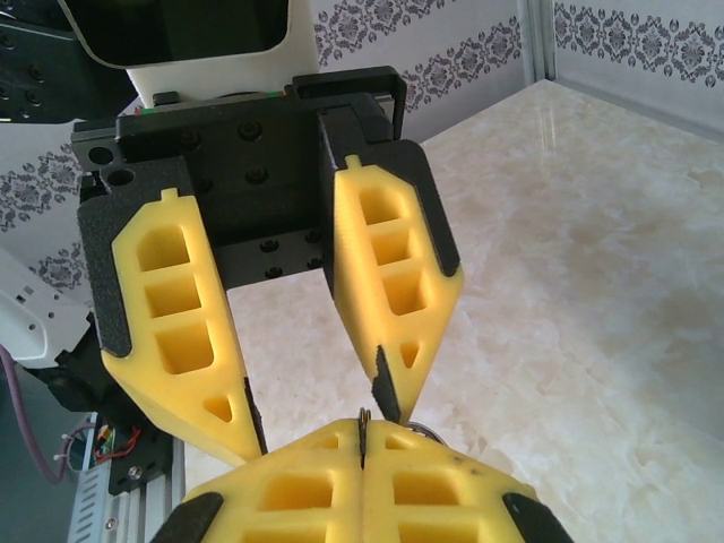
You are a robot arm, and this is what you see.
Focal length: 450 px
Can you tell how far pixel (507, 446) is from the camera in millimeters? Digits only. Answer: 366
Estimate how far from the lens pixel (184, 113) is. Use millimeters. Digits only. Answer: 122
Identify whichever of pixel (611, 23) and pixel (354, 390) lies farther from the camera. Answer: pixel (611, 23)
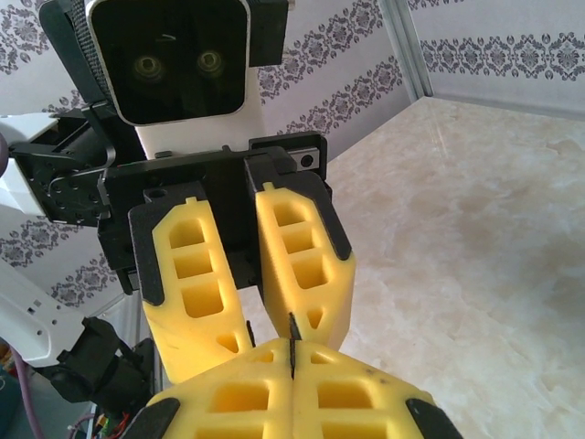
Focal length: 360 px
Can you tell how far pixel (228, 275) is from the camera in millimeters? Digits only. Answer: 108
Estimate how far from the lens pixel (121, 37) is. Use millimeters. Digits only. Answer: 104
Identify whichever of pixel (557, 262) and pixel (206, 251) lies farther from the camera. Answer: pixel (557, 262)
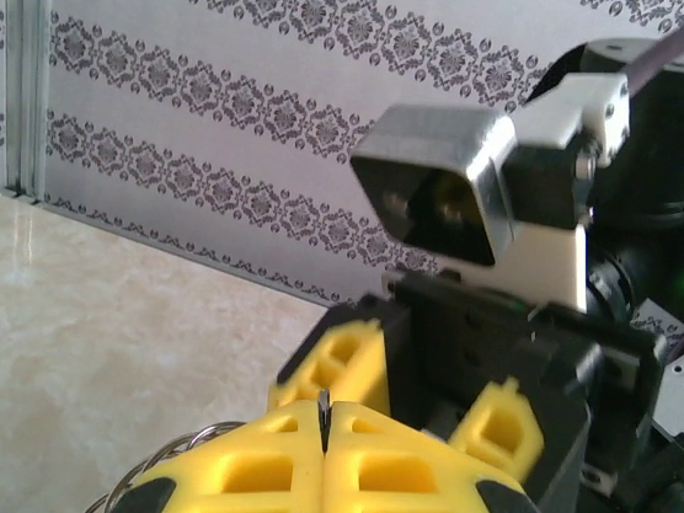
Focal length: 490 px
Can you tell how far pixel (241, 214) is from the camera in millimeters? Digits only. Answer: 709
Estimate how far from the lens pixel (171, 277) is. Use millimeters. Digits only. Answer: 604
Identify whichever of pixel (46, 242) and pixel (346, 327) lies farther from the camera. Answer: pixel (46, 242)
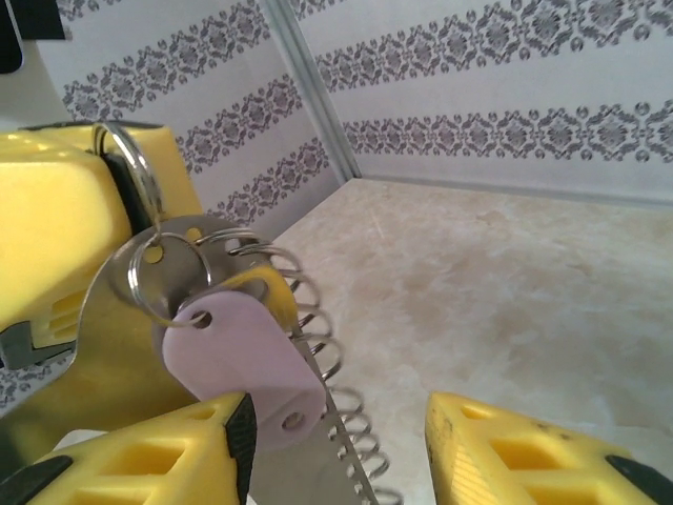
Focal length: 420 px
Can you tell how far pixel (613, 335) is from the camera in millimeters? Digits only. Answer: 354
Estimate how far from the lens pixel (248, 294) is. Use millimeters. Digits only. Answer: 83
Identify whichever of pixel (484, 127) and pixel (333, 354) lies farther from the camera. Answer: pixel (484, 127)
